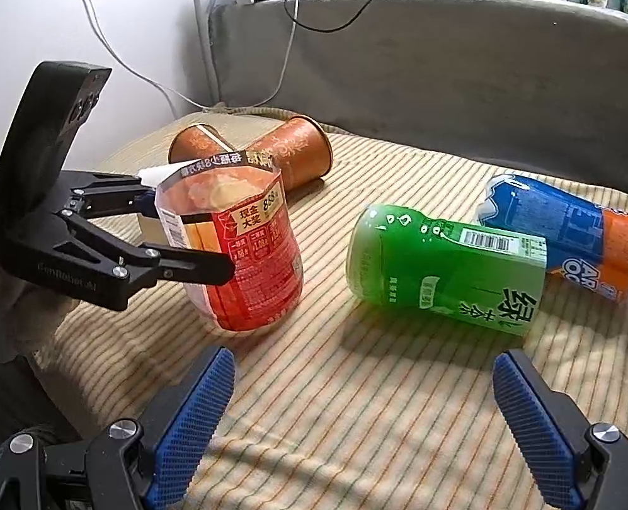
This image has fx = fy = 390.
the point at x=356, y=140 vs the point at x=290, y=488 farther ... the point at x=356, y=140
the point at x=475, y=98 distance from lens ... 416mm
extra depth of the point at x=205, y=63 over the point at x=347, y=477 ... 527mm
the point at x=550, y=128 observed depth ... 374mm
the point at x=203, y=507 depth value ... 163mm
